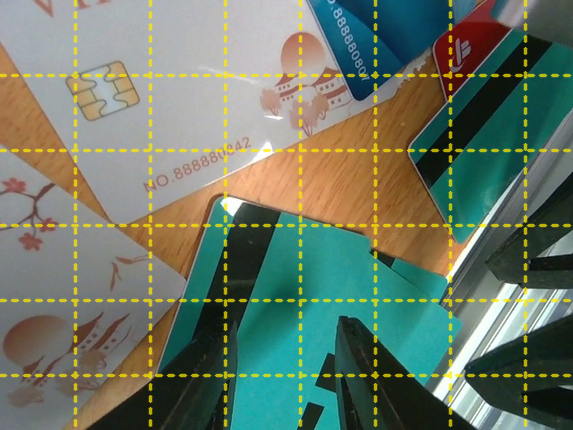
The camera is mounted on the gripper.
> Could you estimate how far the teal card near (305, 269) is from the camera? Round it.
Approx. 4 inches.
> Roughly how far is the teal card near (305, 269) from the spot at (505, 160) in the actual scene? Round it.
Approx. 4 inches.
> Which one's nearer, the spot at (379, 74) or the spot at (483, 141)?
The spot at (379, 74).
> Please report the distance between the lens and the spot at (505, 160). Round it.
Approx. 5 inches.
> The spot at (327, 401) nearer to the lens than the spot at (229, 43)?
Nope.
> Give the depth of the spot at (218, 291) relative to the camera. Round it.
Approx. 4 inches.
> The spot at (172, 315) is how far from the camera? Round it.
Approx. 4 inches.
